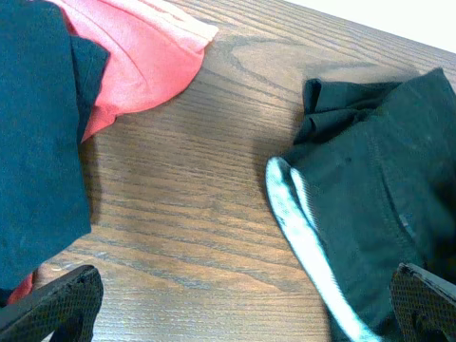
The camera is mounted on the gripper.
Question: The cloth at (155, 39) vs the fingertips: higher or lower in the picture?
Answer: Higher

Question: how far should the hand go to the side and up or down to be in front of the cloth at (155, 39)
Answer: Left 0.094 m, up 0.055 m

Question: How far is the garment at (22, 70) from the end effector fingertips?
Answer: Roughly 0.244 m

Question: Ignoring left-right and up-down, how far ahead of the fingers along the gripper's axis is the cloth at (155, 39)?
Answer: Roughly 0.267 m

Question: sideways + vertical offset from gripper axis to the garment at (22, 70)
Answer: Left 0.171 m, up 0.039 m

